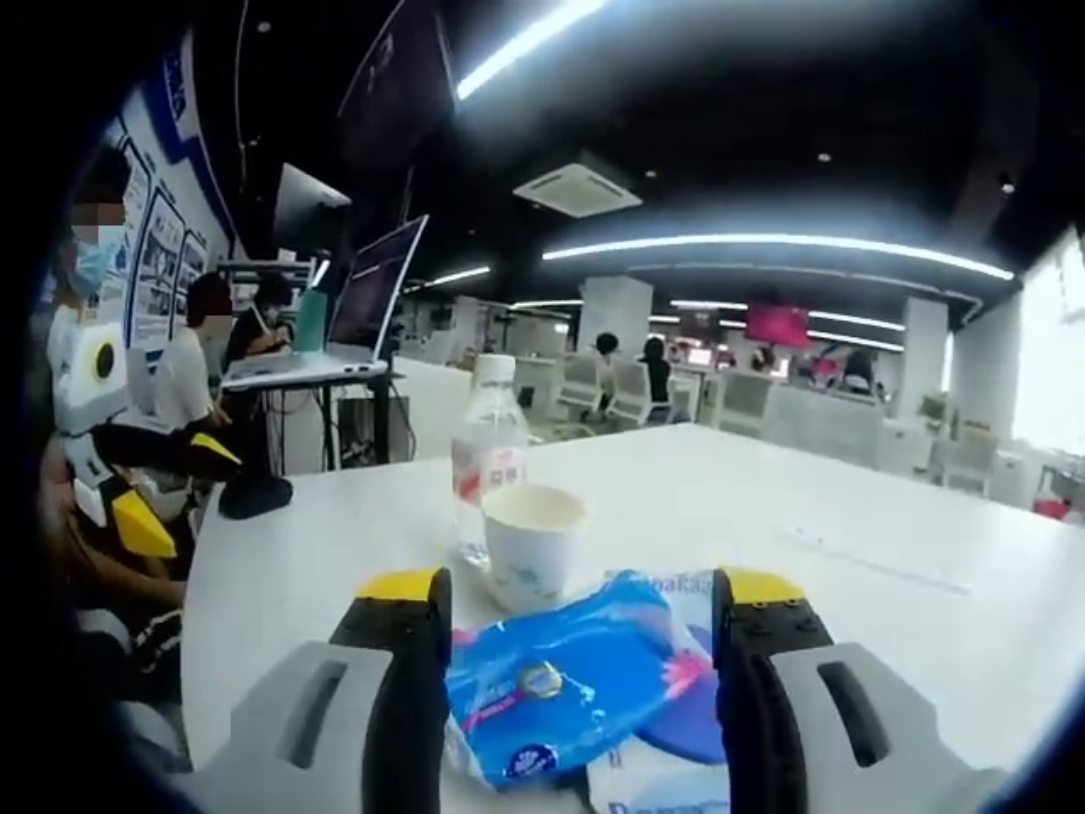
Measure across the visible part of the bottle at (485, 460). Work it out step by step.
Actual size: about 5.9 cm
Opposite edges: (452, 456), (524, 465)
Size in the image = sqrt((524 - 452)^2 + (465 - 456)^2) = 73 px
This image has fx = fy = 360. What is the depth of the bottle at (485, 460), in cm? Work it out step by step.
Depth = focal length * actual size / size in the image = 360 * 5.9 / 73 = 29.1 cm
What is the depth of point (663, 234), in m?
3.771
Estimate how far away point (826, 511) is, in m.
0.459
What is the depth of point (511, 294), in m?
4.966
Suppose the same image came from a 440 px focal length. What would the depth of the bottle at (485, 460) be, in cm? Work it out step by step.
Depth = focal length * actual size / size in the image = 440 * 5.9 / 73 = 35.6 cm
